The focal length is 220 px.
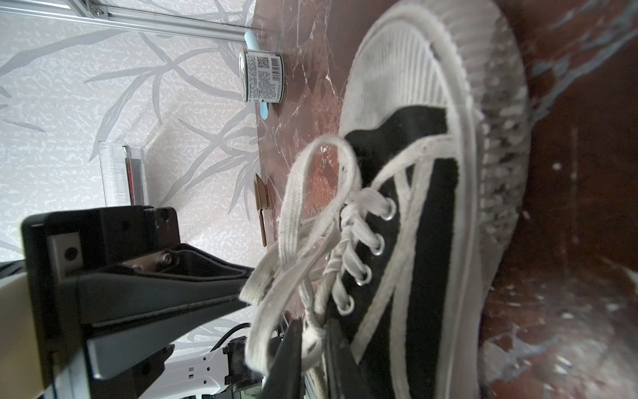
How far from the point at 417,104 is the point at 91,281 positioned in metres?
0.153

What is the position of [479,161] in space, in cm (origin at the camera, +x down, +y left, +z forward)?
(-1.2, -5.6, 7.4)

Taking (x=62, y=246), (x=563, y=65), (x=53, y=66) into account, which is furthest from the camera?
(x=53, y=66)

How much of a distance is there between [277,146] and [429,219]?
408 mm

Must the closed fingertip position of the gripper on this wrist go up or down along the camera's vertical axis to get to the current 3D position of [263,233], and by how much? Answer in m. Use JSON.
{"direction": "down", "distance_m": 0.037}

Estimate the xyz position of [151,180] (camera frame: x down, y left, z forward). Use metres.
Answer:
(-0.058, 0.474, 0.668)

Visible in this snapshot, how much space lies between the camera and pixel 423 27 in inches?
3.09

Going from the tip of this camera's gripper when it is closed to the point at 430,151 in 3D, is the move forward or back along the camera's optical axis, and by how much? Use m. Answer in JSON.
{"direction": "back", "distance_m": 0.017}

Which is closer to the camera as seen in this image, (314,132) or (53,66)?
(314,132)

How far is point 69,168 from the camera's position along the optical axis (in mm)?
602

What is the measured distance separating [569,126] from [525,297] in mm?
61

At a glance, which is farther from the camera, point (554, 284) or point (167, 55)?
point (167, 55)

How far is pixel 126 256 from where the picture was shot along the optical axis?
13.5cm

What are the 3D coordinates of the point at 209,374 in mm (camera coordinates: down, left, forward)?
(292, 182, 404)

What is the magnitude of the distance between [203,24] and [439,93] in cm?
78.8

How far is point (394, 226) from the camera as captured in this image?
9.0cm

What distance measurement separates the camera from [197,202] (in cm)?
71.7

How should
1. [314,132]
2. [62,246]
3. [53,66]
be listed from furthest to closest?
1. [53,66]
2. [314,132]
3. [62,246]

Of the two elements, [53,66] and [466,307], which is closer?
[466,307]

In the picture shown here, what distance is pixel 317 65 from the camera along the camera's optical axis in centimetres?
24.8

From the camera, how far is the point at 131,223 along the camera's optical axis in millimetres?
139

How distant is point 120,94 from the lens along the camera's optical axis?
618 millimetres

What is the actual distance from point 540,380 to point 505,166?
0.081 m

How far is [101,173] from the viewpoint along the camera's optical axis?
625 millimetres

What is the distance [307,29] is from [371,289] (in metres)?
0.280

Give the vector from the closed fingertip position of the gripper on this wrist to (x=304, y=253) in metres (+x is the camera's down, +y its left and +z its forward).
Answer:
(-0.029, 0.002, 0.004)

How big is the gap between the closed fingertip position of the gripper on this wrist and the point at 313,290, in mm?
21
